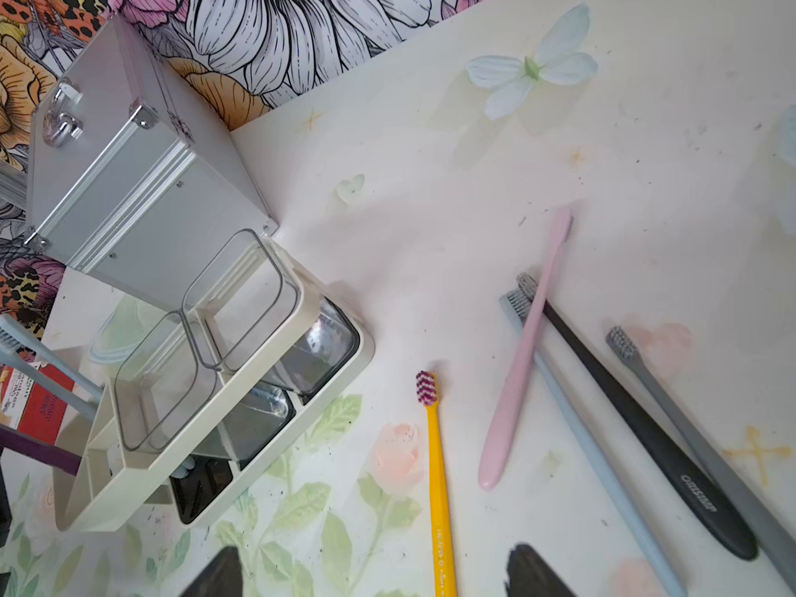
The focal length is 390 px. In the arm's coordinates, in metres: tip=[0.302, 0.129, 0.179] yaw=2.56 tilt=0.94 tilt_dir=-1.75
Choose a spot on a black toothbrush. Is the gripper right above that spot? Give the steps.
Black toothbrush: at (656, 446)
Going straight down, the gripper lands at: (510, 528)
Error right in the picture ≈ 0.083 m
Error up in the picture ≈ 0.041 m
Picture right, in the arm's axes = (cos(yaw), sin(yaw)) = (cos(2.56), sin(2.56)) = (-0.836, 0.549)
Picture up, in the arm's axes = (-sin(yaw), cos(yaw)) = (-0.549, -0.836)
Move = error right * picture right + error up * picture up = 0.083 * (-0.836, 0.549) + 0.041 * (-0.549, -0.836) = (-0.092, 0.011) m
New position = tip + move = (0.302, 0.129) + (-0.092, 0.011) = (0.210, 0.140) m
Distance to move = sqrt((-0.092)^2 + 0.011^2) = 0.093 m
Lined up (within 0.02 m)? 0.093 >= 0.02, so no
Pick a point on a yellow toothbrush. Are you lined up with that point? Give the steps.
Yellow toothbrush: at (439, 488)
Going straight down, the gripper lands at: (510, 528)
Error right in the picture ≈ -0.043 m
Error up in the picture ≈ 0.022 m
Picture right, in the arm's axes = (cos(yaw), sin(yaw)) = (cos(2.56), sin(2.56)) = (-0.836, 0.549)
Picture up, in the arm's axes = (-sin(yaw), cos(yaw)) = (-0.549, -0.836)
Move = error right * picture right + error up * picture up = -0.043 * (-0.836, 0.549) + 0.022 * (-0.549, -0.836) = (0.024, -0.042) m
New position = tip + move = (0.302, 0.129) + (0.024, -0.042) = (0.326, 0.087) m
Distance to move = sqrt(0.024^2 + (-0.042)^2) = 0.048 m
Lined up (within 0.02 m)? 0.048 >= 0.02, so no
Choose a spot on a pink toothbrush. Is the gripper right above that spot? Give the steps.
Pink toothbrush: at (520, 369)
Going straight down, the gripper lands at: (510, 528)
Error right in the picture ≈ 0.018 m
Error up in the picture ≈ 0.092 m
Picture right, in the arm's axes = (cos(yaw), sin(yaw)) = (cos(2.56), sin(2.56)) = (-0.836, 0.549)
Picture up, in the arm's axes = (-sin(yaw), cos(yaw)) = (-0.549, -0.836)
Move = error right * picture right + error up * picture up = 0.018 * (-0.836, 0.549) + 0.092 * (-0.549, -0.836) = (-0.066, -0.067) m
New position = tip + move = (0.302, 0.129) + (-0.066, -0.067) = (0.236, 0.062) m
Distance to move = sqrt((-0.066)^2 + (-0.067)^2) = 0.094 m
Lined up (within 0.02 m)? 0.094 >= 0.02, so no
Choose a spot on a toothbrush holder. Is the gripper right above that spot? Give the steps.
Toothbrush holder: at (117, 494)
Going straight down, the gripper lands at: (510, 528)
Error right in the picture ≈ -0.232 m
Error up in the picture ≈ 0.016 m
Picture right, in the arm's axes = (cos(yaw), sin(yaw)) = (cos(2.56), sin(2.56)) = (-0.836, 0.549)
Picture up, in the arm's axes = (-sin(yaw), cos(yaw)) = (-0.549, -0.836)
Move = error right * picture right + error up * picture up = -0.232 * (-0.836, 0.549) + 0.016 * (-0.549, -0.836) = (0.185, -0.141) m
New position = tip + move = (0.302, 0.129) + (0.185, -0.141) = (0.487, -0.012) m
Distance to move = sqrt(0.185^2 + (-0.141)^2) = 0.233 m
Lined up (within 0.02 m)? 0.233 >= 0.02, so no
